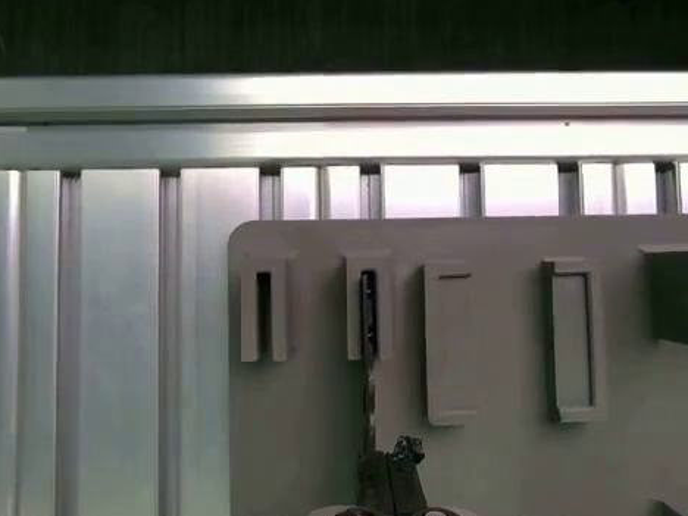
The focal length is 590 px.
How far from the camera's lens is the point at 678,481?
22.3 centimetres

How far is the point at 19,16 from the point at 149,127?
1017 mm

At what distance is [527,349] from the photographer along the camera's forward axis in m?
0.223

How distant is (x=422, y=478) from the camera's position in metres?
0.223

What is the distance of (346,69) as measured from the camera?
1034 millimetres

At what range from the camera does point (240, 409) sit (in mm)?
222

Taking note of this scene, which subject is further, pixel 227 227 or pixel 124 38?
pixel 124 38

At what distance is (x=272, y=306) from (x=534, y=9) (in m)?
1.042

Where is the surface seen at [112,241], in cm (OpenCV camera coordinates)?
(-9.1, -0.6, 22.8)

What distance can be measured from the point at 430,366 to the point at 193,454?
0.320 ft

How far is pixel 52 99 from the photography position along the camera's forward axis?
0.745ft

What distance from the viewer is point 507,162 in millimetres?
232

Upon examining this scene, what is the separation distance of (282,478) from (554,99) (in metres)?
0.182

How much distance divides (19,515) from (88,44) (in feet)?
3.245

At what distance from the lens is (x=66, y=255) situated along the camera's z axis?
230mm

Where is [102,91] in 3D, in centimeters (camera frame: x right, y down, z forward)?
(-9.6, -6.6, 22.8)

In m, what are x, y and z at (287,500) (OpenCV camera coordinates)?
(-0.021, 0.091, 0.222)

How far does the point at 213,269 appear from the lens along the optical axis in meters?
0.228

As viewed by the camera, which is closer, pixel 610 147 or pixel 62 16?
pixel 610 147

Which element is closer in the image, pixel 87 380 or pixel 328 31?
pixel 87 380
